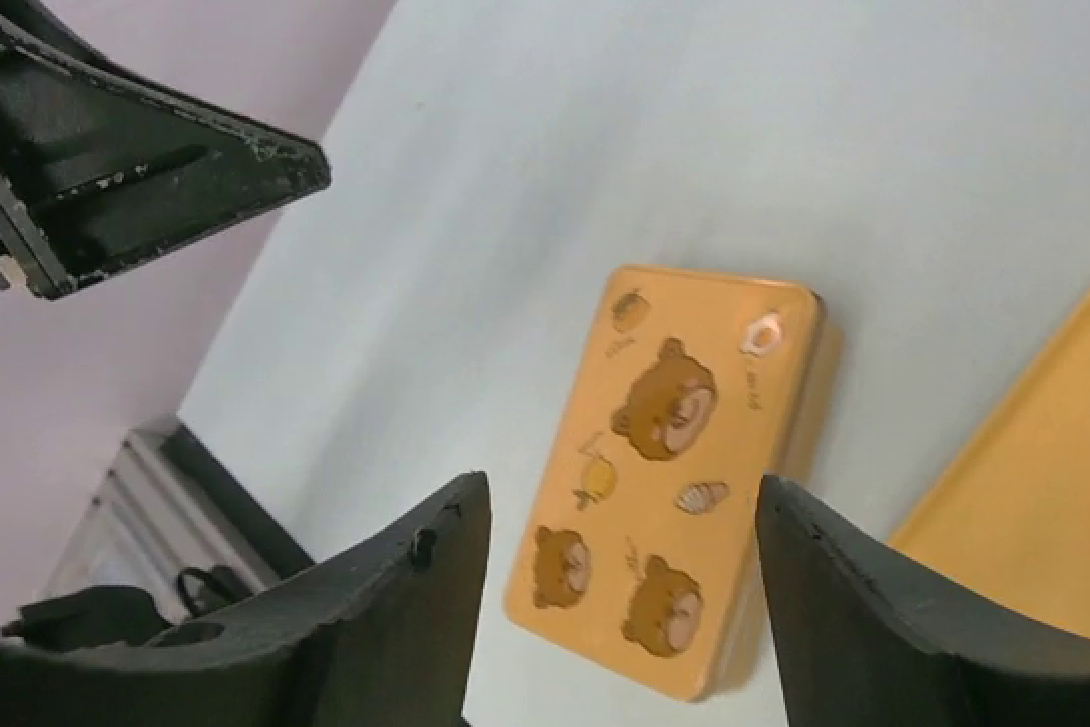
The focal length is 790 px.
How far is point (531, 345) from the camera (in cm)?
49.0
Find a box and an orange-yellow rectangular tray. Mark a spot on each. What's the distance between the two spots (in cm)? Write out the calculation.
Box: pixel (706, 367), depth ≈ 35.8 cm
Orange-yellow rectangular tray: pixel (1008, 521), depth ≈ 32.6 cm
Offset in the image plane ≈ 14.0 cm
Depth offset = 35.8 - 32.6 = 3.2 cm
Total distance = √(offset in the image plane² + depth offset²) = √(14.0² + 3.2²) = 14.4 cm
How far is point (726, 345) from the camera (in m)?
0.357
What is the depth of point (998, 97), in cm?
37.6
